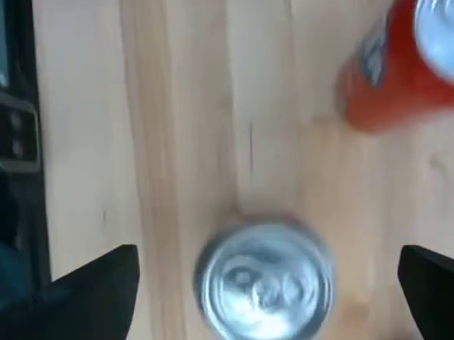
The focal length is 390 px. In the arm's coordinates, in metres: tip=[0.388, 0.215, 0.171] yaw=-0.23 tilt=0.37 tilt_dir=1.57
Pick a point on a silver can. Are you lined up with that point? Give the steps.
Silver can: at (263, 284)
Spot straight below the gripper: (280, 244)
Offset right in the picture: about -0.006 m
Offset up in the picture: about -0.017 m
Picture right, in the arm's axes = (cos(yaw), sin(yaw)) = (cos(-0.23), sin(-0.23)) = (0.974, -0.228)
Picture up, in the arm's axes = (-sin(yaw), cos(yaw)) = (0.228, 0.974)
Move = offset right * picture right + offset up * picture up = -0.006 * (0.974, -0.228) + (-0.017) * (0.228, 0.974) = (-0.010, -0.015) m
Target = tip + move = (0.388, 0.215) + (-0.010, -0.015) = (0.378, 0.200) m
Length of the move = sqrt((-0.010)^2 + (-0.015)^2) = 0.018 m
Lined up (within 0.02 m)? 0.018 < 0.02, so yes
